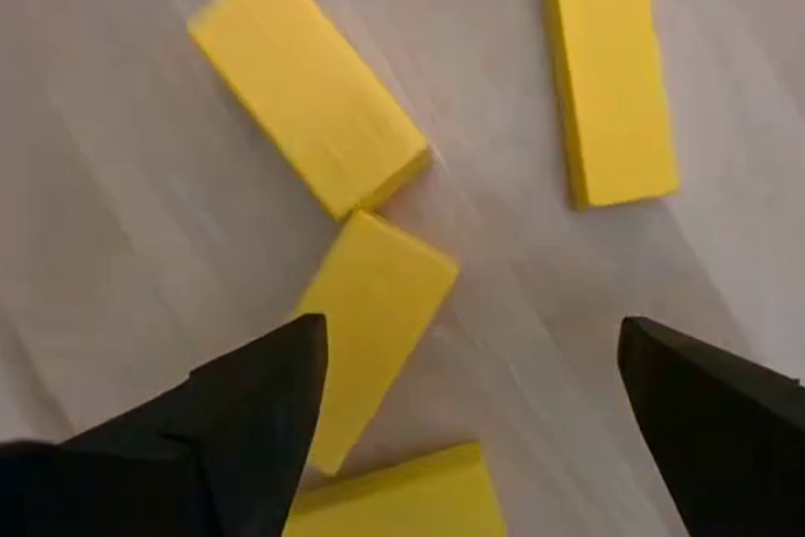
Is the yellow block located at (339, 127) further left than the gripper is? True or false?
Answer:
True.
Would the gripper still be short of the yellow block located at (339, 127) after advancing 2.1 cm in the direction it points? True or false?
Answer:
True.
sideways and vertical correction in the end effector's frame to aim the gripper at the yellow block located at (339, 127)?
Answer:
Left 3.2 cm and up 3.5 cm.
